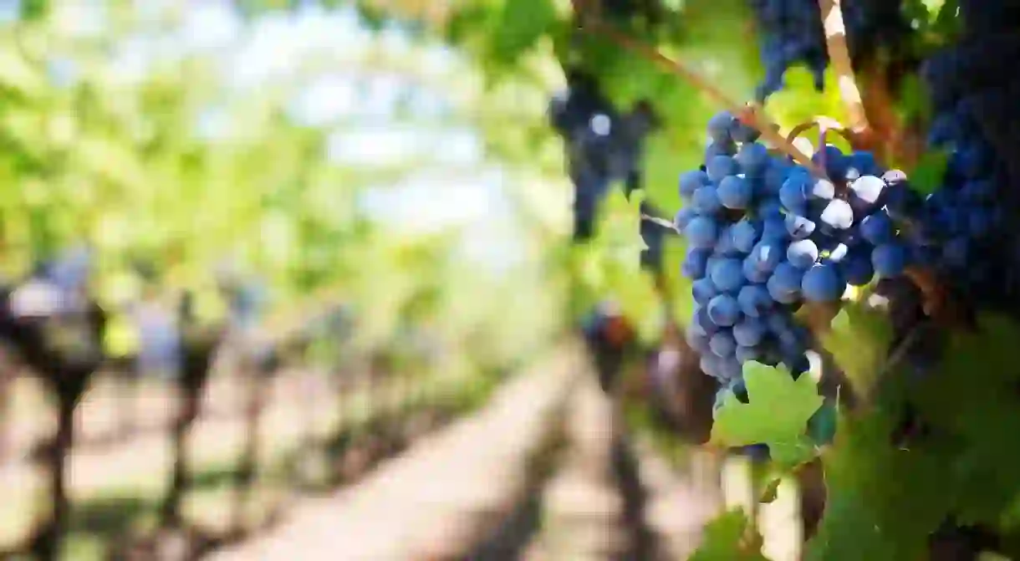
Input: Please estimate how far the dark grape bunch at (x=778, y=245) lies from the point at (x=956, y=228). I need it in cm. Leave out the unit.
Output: 7.0
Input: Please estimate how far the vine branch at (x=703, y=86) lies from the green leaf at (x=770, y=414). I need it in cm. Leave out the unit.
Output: 15.9
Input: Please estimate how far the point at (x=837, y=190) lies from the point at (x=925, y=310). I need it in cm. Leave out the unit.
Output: 6.6
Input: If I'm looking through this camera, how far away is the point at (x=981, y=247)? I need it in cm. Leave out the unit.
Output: 49.8
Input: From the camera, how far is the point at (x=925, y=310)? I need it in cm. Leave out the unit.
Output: 51.2
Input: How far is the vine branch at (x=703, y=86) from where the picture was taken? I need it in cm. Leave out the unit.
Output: 57.2
